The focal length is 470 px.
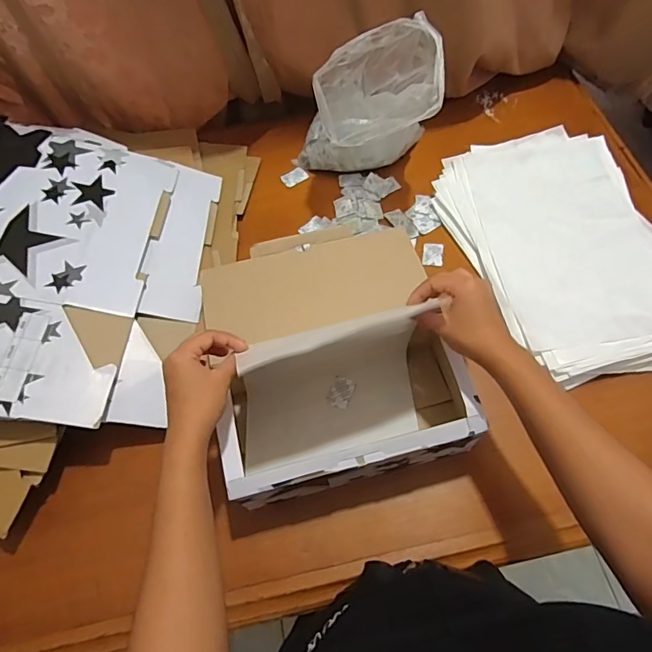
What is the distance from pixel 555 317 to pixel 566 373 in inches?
3.30

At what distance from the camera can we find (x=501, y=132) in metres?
0.827

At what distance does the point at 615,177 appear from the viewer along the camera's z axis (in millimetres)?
734

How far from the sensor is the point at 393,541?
54.9cm

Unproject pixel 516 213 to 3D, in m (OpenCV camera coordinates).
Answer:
(0.285, -0.169, 0.701)

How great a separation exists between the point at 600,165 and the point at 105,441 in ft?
2.723

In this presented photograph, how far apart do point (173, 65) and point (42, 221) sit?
0.316m

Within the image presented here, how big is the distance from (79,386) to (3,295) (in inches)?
5.98

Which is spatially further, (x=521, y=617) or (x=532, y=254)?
(x=532, y=254)

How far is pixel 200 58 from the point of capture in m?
0.724

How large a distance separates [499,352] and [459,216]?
1.107 ft

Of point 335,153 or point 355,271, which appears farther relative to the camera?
point 335,153

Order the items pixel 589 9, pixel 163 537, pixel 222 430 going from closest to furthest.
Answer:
pixel 163 537
pixel 222 430
pixel 589 9

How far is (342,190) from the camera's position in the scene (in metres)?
0.781

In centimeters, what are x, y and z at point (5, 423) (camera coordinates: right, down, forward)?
(-37.8, 11.5, 55.2)

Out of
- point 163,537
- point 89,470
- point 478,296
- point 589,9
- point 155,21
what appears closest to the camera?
point 163,537

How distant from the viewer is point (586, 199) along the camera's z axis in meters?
0.702

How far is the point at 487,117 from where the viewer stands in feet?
2.763

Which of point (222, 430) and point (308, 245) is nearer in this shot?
point (222, 430)

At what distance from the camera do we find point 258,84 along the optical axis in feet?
2.502

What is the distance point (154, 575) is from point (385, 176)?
0.665 m

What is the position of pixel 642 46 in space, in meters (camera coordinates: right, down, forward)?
(0.541, -0.477, 0.801)

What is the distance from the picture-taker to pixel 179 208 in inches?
27.80
